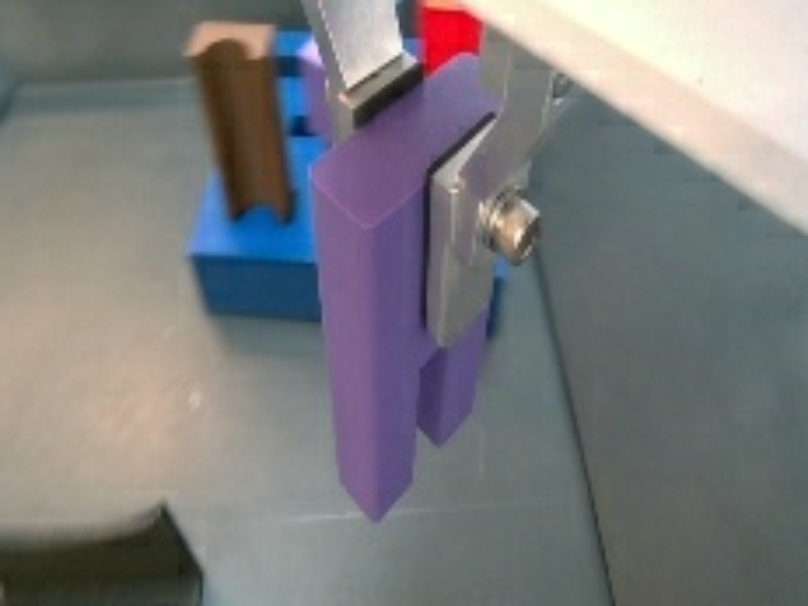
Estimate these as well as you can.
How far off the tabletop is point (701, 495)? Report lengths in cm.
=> 5.7 centimeters
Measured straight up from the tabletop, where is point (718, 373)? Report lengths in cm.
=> 7.9 centimeters
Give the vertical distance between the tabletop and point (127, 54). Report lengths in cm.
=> 2.1 centimeters
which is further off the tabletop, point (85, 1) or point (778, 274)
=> Point (778, 274)
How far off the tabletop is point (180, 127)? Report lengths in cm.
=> 0.0 centimeters
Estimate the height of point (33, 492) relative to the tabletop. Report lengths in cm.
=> 0.0 centimeters
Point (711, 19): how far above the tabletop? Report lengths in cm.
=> 29.8 centimeters
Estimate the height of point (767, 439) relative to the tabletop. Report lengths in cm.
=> 8.7 centimeters
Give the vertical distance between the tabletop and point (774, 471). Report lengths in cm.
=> 8.5 centimeters
